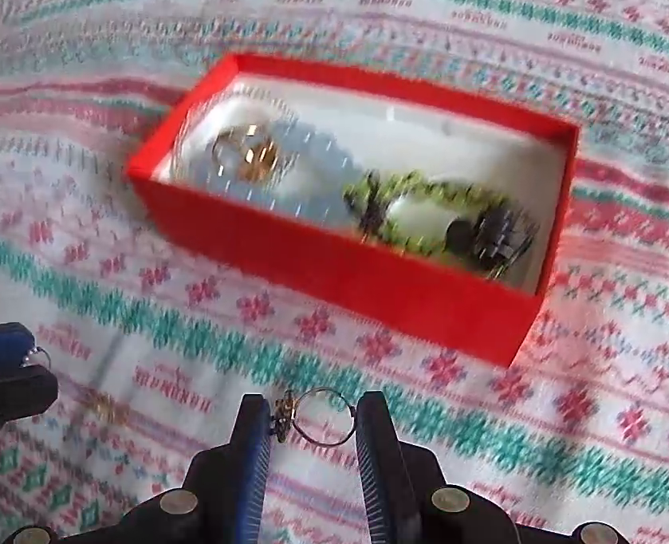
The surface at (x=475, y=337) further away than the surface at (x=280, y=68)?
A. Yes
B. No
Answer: B
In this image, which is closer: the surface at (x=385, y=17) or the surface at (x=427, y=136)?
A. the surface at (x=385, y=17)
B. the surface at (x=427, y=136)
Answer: B
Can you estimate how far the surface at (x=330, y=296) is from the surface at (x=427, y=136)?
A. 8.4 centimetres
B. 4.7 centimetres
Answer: A
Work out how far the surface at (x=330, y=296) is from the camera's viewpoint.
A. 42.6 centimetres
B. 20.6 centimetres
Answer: B
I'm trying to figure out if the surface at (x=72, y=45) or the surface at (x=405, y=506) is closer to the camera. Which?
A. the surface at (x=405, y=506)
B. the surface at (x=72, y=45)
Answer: A
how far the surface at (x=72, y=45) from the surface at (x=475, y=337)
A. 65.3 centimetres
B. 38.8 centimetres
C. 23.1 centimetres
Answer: B
